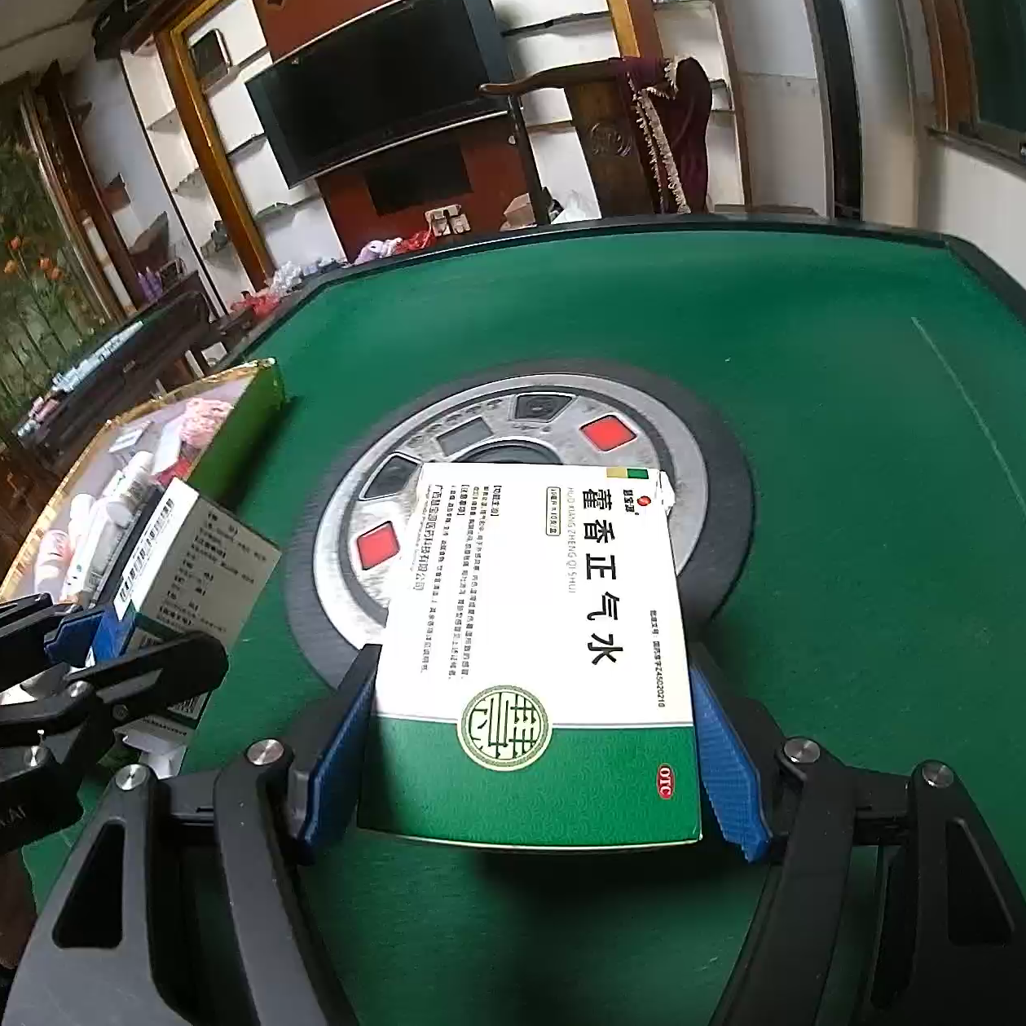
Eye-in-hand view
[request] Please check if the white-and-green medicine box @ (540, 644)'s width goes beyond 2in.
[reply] yep
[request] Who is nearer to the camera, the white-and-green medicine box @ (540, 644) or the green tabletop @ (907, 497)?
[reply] The white-and-green medicine box is nearer.
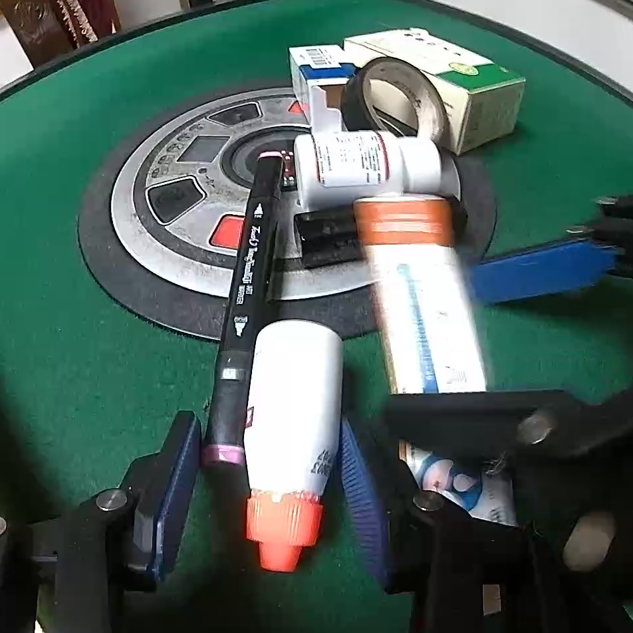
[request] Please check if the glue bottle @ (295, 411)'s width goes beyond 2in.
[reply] nope
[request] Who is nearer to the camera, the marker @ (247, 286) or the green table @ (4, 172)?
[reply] The marker is nearer.
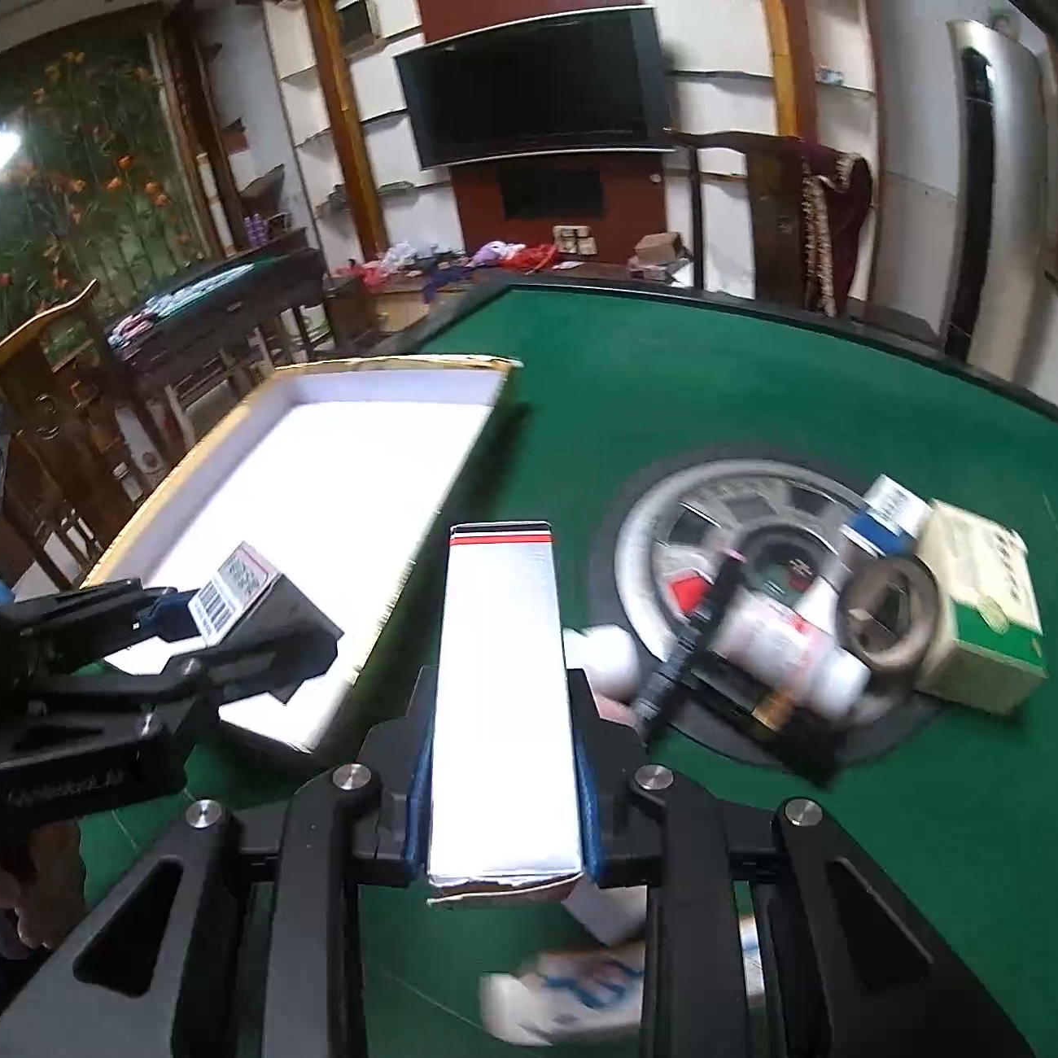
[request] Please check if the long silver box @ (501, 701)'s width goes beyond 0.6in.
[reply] yep
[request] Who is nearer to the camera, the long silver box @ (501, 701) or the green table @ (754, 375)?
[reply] The long silver box is nearer.
